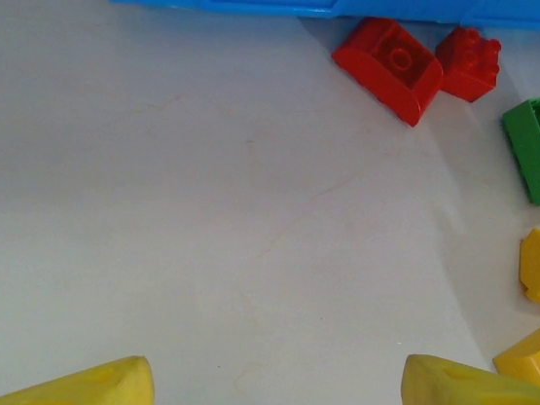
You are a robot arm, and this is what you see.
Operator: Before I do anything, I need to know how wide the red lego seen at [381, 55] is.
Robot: 3.7cm
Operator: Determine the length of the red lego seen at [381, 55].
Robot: 5.7cm
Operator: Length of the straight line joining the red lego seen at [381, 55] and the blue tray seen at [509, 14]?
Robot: 8.9cm
